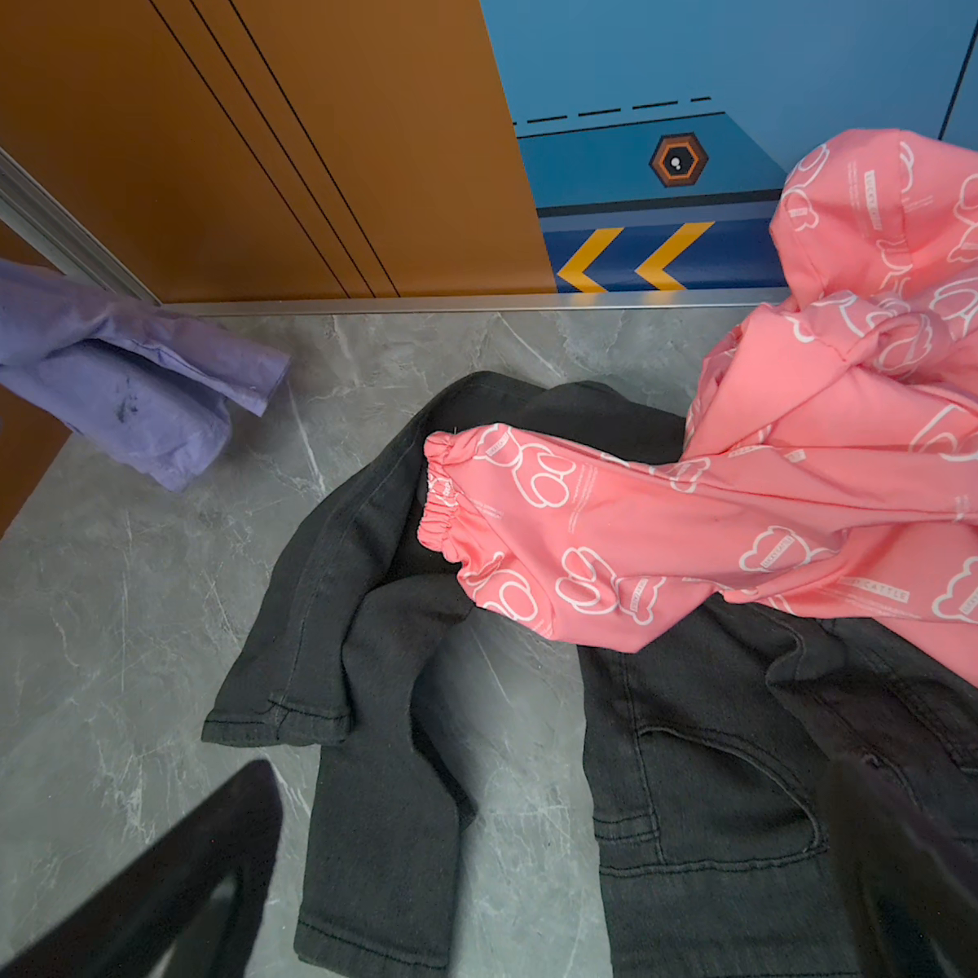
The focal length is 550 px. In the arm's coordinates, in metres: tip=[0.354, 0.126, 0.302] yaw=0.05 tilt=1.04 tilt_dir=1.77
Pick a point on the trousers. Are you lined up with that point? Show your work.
Trousers: pixel (718, 718)
Where the gripper would land if lowered straight down: (659, 818)
Error right in the picture ~ 0.039 m
Error up in the picture ~ 0.047 m
Picture right, in the arm's axes = (cos(yaw), sin(yaw)) = (cos(0.05), sin(0.05)) = (0.999, 0.050)
Picture up, in the arm's axes = (-sin(yaw), cos(yaw)) = (-0.050, 0.999)
Move = error right * picture right + error up * picture up = 0.039 * (0.999, 0.050) + 0.047 * (-0.050, 0.999) = (0.037, 0.049) m
Target = tip + move = (0.354, 0.126) + (0.037, 0.049) = (0.391, 0.175) m
Distance to move = sqrt(0.037**2 + 0.049**2) = 0.061 m
Lined up (within 0.02 m)? 0.061 >= 0.02, so no
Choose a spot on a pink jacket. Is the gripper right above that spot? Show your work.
Pink jacket: pixel (940, 473)
Where the gripper would land if lowered straight down: (659, 818)
Error right in the picture ~ 0.143 m
Error up in the picture ~ 0.117 m
Picture right, in the arm's axes = (cos(yaw), sin(yaw)) = (cos(0.05), sin(0.05)) = (0.999, 0.050)
Picture up, in the arm's axes = (-sin(yaw), cos(yaw)) = (-0.050, 0.999)
Move = error right * picture right + error up * picture up = 0.143 * (0.999, 0.050) + 0.117 * (-0.050, 0.999) = (0.137, 0.124) m
Target = tip + move = (0.354, 0.126) + (0.137, 0.124) = (0.491, 0.250) m
Distance to move = sqrt(0.137**2 + 0.124**2) = 0.185 m
Lined up (within 0.02 m)? 0.185 >= 0.02, so no
